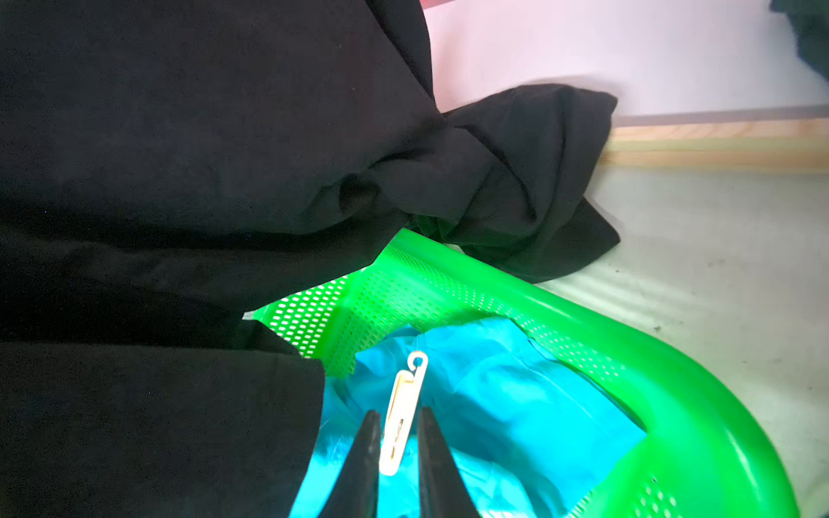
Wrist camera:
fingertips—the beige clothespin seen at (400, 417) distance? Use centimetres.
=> Approximately 0.2 centimetres
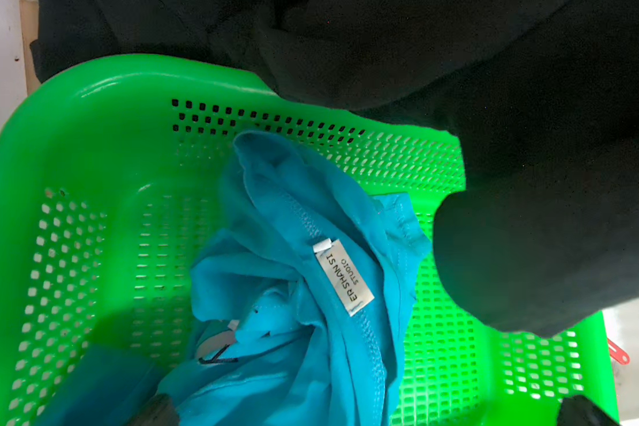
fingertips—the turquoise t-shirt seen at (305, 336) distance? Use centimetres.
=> Approximately 12.3 centimetres
